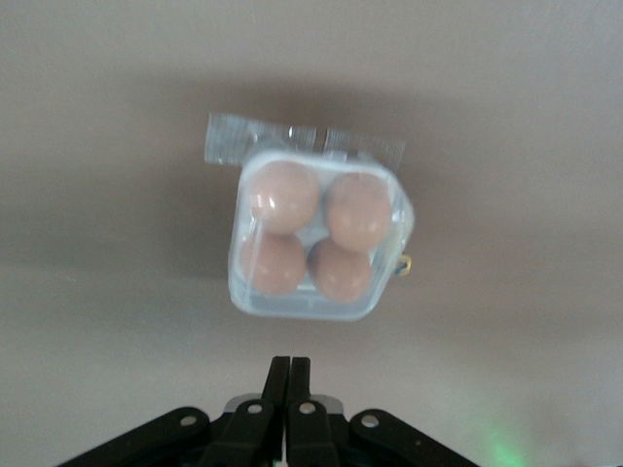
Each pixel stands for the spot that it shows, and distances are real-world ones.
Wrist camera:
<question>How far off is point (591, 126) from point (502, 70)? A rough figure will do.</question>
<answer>10 cm</answer>
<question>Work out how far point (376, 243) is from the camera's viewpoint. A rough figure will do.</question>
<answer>24 cm</answer>
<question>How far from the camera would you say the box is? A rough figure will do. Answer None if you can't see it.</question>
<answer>25 cm</answer>
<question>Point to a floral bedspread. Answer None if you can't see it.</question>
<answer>None</answer>
